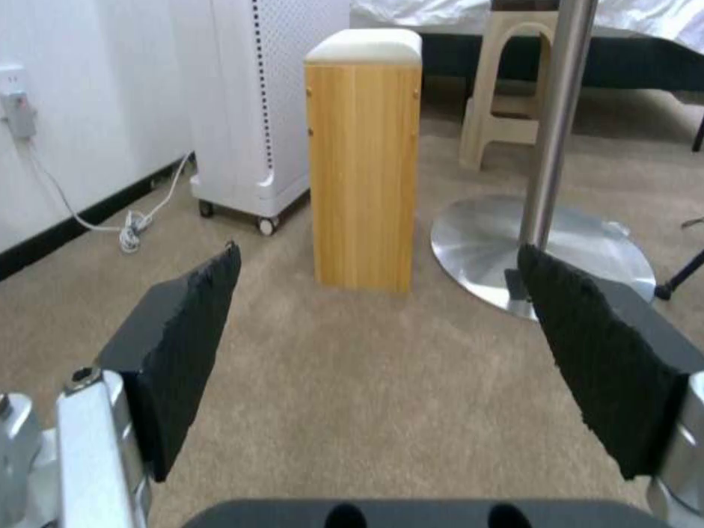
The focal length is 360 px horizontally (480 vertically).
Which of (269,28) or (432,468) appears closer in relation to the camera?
(432,468)

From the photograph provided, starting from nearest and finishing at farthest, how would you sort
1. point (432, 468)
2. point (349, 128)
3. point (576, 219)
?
point (432, 468) → point (349, 128) → point (576, 219)

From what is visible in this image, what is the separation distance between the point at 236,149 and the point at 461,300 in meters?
0.688

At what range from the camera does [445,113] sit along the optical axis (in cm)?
206.3

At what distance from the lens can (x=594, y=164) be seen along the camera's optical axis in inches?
58.20

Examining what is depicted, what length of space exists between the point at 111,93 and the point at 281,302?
0.846 metres

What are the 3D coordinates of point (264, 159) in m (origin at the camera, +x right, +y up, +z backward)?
(-0.244, 0.219, -1.008)

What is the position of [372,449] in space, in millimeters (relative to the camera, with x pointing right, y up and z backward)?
(32, -227, -593)

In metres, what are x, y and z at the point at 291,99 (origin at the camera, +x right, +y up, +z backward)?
(-0.178, 0.360, -1.056)

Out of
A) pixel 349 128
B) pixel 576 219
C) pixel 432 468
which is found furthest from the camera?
pixel 576 219

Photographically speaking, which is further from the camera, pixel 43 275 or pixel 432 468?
pixel 43 275

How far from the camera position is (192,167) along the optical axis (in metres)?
1.515

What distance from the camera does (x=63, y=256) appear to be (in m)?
1.039

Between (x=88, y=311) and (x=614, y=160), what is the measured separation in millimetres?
1882

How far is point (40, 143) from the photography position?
1.009m

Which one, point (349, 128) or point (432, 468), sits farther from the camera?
point (349, 128)

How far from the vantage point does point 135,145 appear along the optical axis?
128.2 cm

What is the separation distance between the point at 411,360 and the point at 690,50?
5.481 ft

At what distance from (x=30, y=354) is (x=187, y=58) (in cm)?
65.5

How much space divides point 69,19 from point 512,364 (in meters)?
1.356

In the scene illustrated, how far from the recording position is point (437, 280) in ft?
3.016

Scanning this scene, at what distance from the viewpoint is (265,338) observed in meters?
0.784

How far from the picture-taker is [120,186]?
1.255 meters
